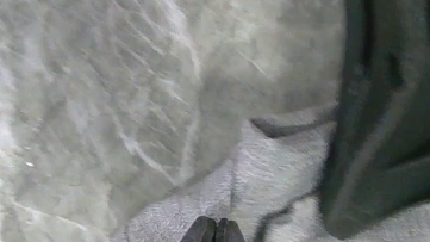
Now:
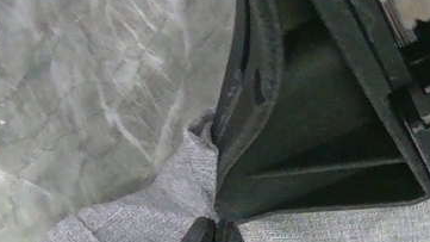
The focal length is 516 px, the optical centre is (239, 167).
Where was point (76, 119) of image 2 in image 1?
[98, 152]
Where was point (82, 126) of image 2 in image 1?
[105, 159]
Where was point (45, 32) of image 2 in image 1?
[57, 72]
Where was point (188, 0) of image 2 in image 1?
[191, 18]
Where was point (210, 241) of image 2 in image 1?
on the gripper
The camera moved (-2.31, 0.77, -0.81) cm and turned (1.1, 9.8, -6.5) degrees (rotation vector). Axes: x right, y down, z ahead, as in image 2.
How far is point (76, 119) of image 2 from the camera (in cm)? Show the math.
In image 1: (98, 152)
Lens distortion: small
Without the rotation = (98, 152) rotated by (-1.1, -9.8, 6.5) degrees = (0, 139)
Shift in x = 0 - 76 = -76 px
Pixels from centre = 0 - 239 = -239 px
Depth = (focal length * move right - pixels from centre * move ahead) / shift = (516 * (-2.31) - (-239) * (-0.81)) / (-76) = (-1191.96 - 193.59) / (-76) = -1385.55 / (-76) = 18.2 cm
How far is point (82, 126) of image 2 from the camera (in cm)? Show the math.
In image 1: (105, 159)
Lens distortion: small
Without the rotation = (105, 159) rotated by (-1.1, -9.8, 6.5) degrees = (7, 147)
Shift in x = 7 - 82 = -75 px
Pixels from centre = 7 - 239 = -232 px
Depth = (focal length * move right - pixels from centre * move ahead) / shift = (516 * (-2.31) - (-232) * (-0.81)) / (-75) = (-1191.96 - 187.92) / (-75) = -1379.88 / (-75) = 18.4 cm
